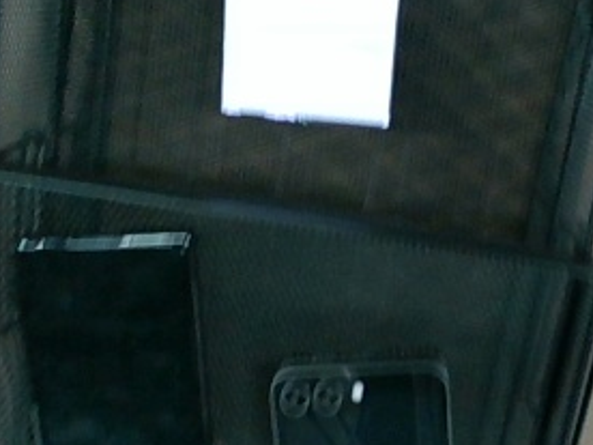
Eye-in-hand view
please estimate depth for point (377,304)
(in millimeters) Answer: 458 mm.
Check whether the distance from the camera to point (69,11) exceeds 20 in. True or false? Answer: False.
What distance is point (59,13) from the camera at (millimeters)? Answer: 372 mm.
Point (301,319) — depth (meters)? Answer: 0.462 m.
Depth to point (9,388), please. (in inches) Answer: 15.7 in.
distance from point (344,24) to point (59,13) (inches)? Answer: 4.9 in.
